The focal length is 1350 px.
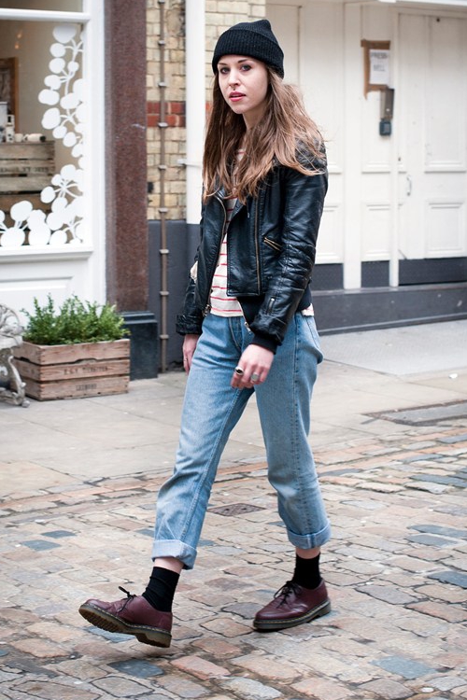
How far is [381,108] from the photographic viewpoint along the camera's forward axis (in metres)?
12.2

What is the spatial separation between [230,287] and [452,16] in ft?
29.2

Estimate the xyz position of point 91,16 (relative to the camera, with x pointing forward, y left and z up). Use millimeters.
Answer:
(9763, 1023, 2413)

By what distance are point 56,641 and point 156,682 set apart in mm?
528

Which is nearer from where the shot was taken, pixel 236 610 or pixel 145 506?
pixel 236 610

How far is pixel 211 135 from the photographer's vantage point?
459 centimetres

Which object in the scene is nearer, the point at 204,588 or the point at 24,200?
the point at 204,588

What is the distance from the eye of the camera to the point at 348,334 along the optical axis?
11704 millimetres

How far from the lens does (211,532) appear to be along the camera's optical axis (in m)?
5.90

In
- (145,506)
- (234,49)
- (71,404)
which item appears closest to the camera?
(234,49)

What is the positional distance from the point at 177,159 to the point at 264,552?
16.6 ft

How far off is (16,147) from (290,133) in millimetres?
5724

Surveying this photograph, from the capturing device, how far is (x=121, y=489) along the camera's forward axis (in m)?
6.78

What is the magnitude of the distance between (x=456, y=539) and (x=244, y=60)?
2.39m

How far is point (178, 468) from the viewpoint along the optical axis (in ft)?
14.5

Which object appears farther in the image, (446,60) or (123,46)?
(446,60)

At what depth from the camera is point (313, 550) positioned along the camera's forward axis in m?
4.69

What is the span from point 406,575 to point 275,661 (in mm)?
1046

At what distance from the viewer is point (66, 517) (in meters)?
6.21

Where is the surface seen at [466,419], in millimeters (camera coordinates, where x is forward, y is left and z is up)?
(8507, -1463, -437)

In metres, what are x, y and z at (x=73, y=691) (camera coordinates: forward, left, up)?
(4.11, 0.49, -1.03)

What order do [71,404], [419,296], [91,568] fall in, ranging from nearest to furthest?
[91,568] < [71,404] < [419,296]

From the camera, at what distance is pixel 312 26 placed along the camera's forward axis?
1167 centimetres
